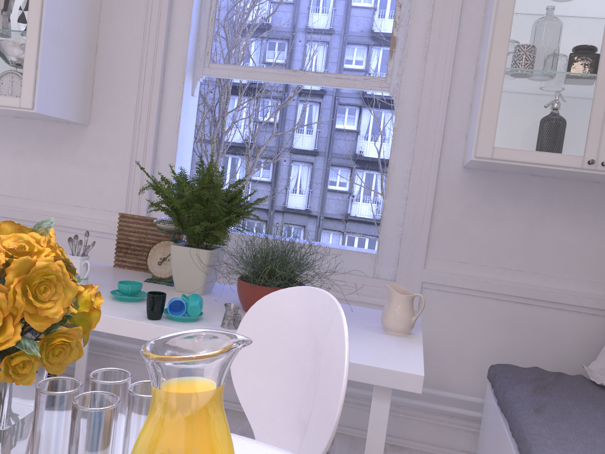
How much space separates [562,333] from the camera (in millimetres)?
2263

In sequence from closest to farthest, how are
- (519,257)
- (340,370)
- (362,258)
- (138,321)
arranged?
(340,370) < (138,321) < (519,257) < (362,258)

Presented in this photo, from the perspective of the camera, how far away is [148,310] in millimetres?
1576

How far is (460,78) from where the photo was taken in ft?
7.56

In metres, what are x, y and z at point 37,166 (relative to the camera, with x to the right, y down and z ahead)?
(-1.35, -0.31, 2.74)

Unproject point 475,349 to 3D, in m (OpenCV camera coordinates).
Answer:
(0.75, 0.53, 2.34)

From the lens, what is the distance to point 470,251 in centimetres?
233

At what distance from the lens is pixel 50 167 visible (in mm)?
2730

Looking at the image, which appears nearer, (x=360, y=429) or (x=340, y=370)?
(x=340, y=370)

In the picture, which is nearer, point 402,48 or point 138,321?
point 138,321

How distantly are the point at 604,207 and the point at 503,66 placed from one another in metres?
0.78

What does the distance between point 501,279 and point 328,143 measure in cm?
372

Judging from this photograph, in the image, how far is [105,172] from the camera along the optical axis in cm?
267

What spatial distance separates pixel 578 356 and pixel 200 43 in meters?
2.25

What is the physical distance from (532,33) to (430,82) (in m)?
0.52

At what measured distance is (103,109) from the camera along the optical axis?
266cm

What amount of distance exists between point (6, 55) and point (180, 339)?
2.24 m

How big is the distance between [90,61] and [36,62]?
1.19ft

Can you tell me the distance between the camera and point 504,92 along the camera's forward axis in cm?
190

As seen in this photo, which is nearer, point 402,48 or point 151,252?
point 151,252

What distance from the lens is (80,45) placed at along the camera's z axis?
2528 millimetres

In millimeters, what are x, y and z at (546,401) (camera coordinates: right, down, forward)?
(775, 553, 1710)

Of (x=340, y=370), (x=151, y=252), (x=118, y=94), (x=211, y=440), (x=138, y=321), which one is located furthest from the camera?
(x=118, y=94)
